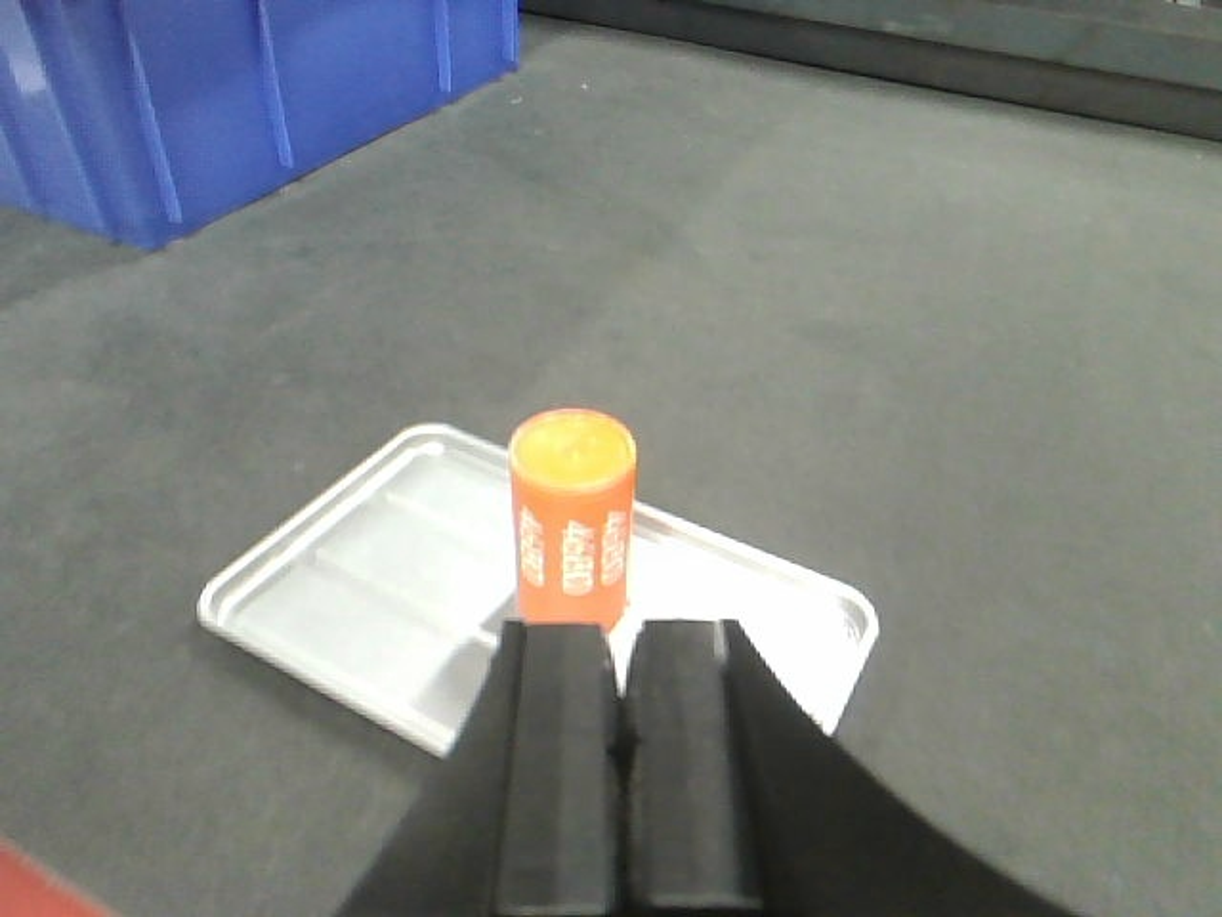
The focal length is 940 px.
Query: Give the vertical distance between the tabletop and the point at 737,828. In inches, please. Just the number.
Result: 8.7
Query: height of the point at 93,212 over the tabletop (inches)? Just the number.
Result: 0.8
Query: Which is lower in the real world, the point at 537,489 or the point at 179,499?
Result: point at 179,499
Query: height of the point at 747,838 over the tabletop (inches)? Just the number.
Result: 8.7
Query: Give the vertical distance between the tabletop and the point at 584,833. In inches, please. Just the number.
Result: 8.7
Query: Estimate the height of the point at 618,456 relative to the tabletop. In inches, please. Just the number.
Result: 3.2
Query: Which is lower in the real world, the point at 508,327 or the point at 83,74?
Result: point at 508,327
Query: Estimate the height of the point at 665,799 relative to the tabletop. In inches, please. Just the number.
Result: 8.6
